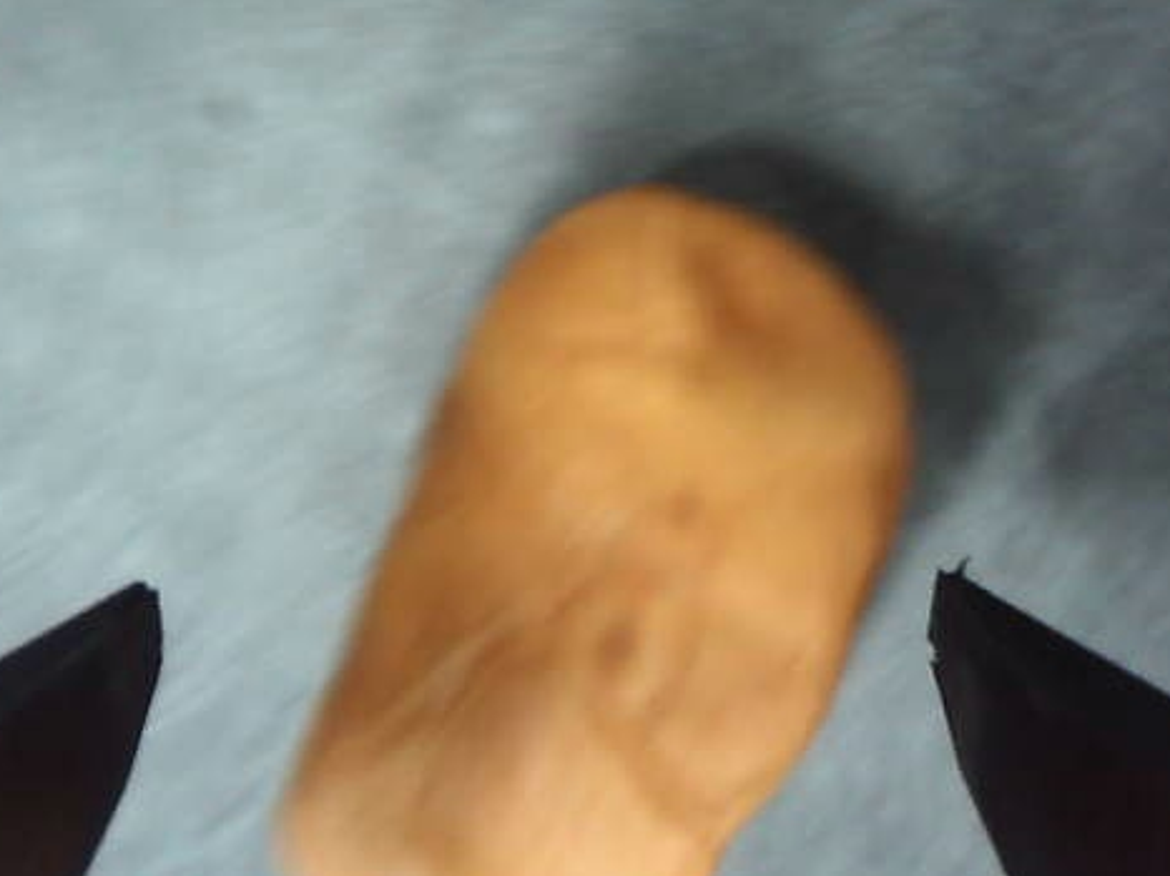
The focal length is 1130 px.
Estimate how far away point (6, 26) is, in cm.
16.8
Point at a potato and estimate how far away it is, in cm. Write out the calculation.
Position in the image: (633, 555)
Edge pixels: (397, 525), (829, 694)
Size in the image = √((829 - 397)² + (694 - 525)²) = 464 px
Real size ≈ 4.8 cm
Depth = focal length × real size / size in the image = 1130 × 4.8 / 464 = 11.7 cm
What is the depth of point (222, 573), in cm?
17.3
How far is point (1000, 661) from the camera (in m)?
0.105
